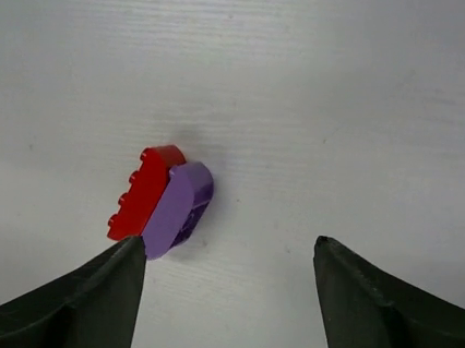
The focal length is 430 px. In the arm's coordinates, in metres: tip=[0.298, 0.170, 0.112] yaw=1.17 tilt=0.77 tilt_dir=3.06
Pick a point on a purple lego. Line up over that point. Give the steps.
Purple lego: at (186, 198)
Spot straight below the gripper: (286, 195)
Offset right in the picture ≈ -0.052 m
Offset up in the picture ≈ 0.002 m
Picture right, in the arm's axes = (cos(yaw), sin(yaw)) = (cos(1.17), sin(1.17)) = (0.390, 0.921)
Picture up, in the arm's axes = (-sin(yaw), cos(yaw)) = (-0.921, 0.390)
Move = offset right × picture right + offset up × picture up = -0.052 × (0.390, 0.921) + 0.002 × (-0.921, 0.390) = (-0.022, -0.047) m
Goal = tip + move = (0.298, 0.170) + (-0.022, -0.047) = (0.276, 0.123) m
Length of the move = √((-0.022)² + (-0.047)²) = 0.052 m
Already lined up (within 0.02 m)? 0.052 ≥ 0.02, so no
